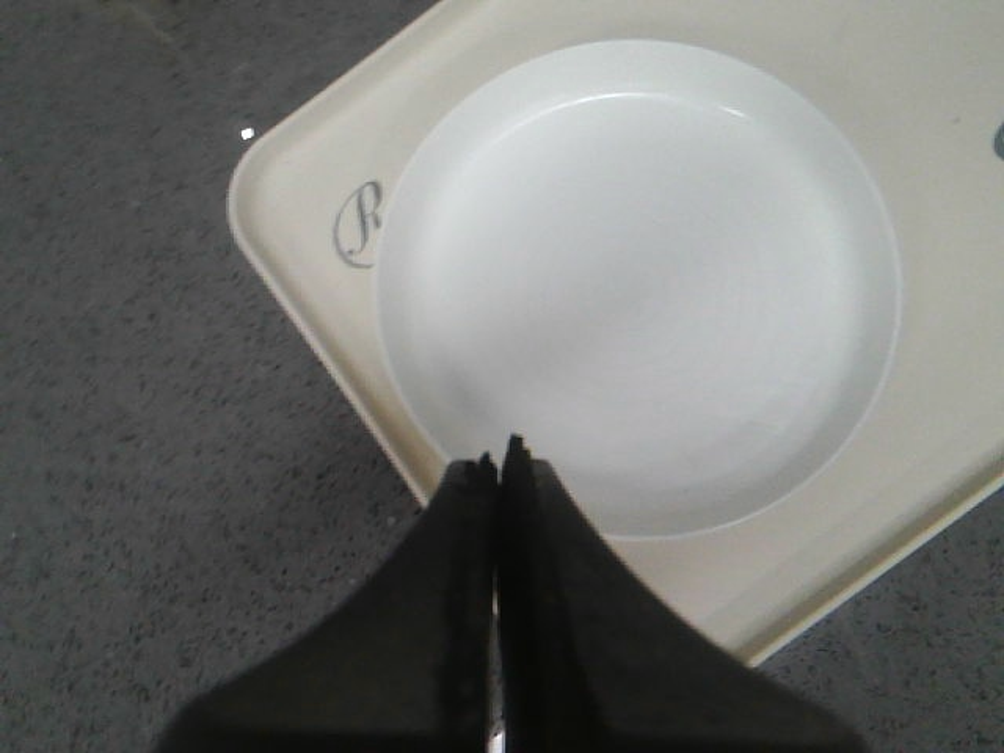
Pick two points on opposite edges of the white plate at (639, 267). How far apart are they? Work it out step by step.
True size ≈ 18.6 cm
Opposite edges: (405, 170), (875, 391)
Apparent size = √((875 - 405)² + (391 - 170)²) = 519 px
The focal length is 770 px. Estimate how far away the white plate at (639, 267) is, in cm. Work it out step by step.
Distance = focal length × true size / apparent size = 770 × 18.6 / 519 = 27.6 cm
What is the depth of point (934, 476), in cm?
26.7
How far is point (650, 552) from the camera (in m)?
0.273
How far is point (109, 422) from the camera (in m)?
0.315
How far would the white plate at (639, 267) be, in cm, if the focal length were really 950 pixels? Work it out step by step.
Distance = focal length × true size / apparent size = 950 × 18.6 / 519 = 34.0 cm
